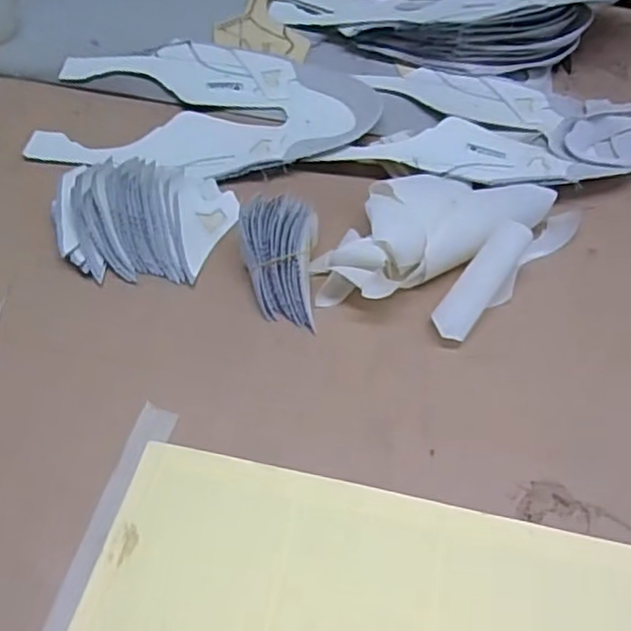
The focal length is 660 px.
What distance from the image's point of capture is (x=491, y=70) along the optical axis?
0.64 metres

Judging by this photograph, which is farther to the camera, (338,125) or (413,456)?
(338,125)

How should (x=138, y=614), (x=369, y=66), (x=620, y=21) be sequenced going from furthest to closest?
(x=620, y=21), (x=369, y=66), (x=138, y=614)

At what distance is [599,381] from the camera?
1.421ft

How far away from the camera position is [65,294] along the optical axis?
1.505 feet

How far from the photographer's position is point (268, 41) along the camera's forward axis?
2.157ft

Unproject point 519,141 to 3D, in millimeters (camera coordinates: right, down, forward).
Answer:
(177, -151, 572)

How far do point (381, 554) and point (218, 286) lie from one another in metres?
0.21

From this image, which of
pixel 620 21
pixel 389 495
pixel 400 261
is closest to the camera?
pixel 389 495

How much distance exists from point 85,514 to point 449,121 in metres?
0.42

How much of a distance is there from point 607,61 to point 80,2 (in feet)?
1.78

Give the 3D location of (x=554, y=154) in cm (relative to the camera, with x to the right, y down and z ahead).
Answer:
(20.1, -13.6, 55.4)

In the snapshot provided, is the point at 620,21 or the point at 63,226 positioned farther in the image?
the point at 620,21

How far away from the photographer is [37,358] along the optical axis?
1.411 ft

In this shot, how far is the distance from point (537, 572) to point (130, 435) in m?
0.24

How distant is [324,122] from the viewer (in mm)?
579

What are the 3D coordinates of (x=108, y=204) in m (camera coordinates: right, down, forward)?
(-0.146, -0.079, 0.465)

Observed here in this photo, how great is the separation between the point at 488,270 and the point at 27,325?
31.6cm

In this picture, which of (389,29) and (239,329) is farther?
(389,29)

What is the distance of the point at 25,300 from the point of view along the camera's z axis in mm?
456

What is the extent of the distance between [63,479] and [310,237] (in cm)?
23.0

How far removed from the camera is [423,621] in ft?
1.11

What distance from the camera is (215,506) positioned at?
369 mm
